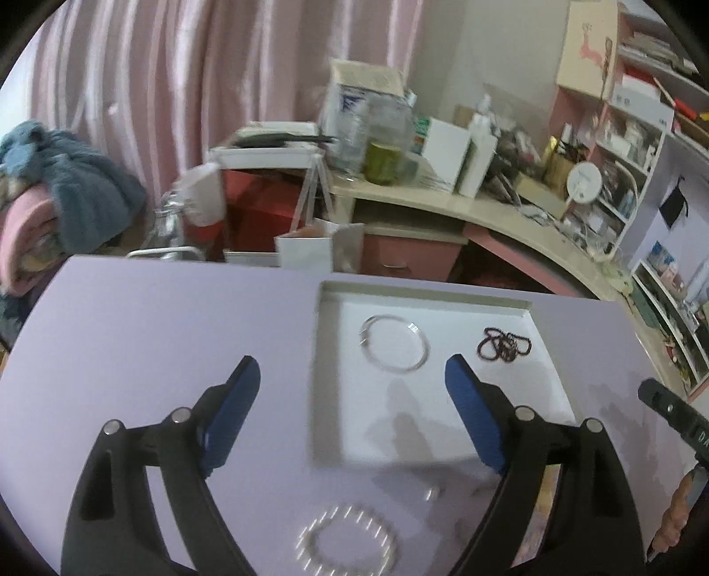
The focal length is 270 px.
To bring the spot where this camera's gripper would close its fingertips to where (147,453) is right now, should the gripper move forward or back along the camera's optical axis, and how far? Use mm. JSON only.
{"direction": "back", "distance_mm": 79}

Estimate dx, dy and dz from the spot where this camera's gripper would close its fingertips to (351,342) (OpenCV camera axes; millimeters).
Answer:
(-2, 18, 138)

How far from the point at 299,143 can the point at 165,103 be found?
0.55 m

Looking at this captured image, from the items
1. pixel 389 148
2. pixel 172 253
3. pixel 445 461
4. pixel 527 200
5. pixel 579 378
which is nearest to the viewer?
pixel 445 461

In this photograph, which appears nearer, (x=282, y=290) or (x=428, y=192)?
(x=282, y=290)

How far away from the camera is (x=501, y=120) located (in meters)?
0.73

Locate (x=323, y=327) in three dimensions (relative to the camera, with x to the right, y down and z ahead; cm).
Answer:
(-3.1, 3.8, 27.3)

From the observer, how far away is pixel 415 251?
0.72 meters

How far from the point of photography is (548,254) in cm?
57.9

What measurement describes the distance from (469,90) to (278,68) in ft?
2.19

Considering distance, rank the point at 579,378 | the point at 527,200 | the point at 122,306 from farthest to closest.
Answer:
the point at 527,200, the point at 579,378, the point at 122,306

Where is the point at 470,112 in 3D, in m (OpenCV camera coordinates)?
(0.420, -0.636, 0.761)

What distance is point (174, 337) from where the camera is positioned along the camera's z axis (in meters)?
0.23

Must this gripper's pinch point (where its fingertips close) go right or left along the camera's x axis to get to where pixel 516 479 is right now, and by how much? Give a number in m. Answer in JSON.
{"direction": "right", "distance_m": 0.040}

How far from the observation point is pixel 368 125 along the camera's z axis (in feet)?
1.70

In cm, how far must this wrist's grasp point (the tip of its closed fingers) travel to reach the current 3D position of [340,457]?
11.1

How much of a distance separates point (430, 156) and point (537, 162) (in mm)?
584

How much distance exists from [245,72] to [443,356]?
3.016ft

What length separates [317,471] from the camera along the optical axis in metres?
0.17

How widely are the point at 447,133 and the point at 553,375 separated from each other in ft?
1.92

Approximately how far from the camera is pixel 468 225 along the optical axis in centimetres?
68.1

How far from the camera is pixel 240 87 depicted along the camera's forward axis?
62.7 centimetres

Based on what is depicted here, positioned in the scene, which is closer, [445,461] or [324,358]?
[445,461]

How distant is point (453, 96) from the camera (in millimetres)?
753

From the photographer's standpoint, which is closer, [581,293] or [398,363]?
[398,363]

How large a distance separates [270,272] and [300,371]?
141mm

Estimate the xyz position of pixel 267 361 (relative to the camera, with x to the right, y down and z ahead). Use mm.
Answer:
(-80, 66, 238)
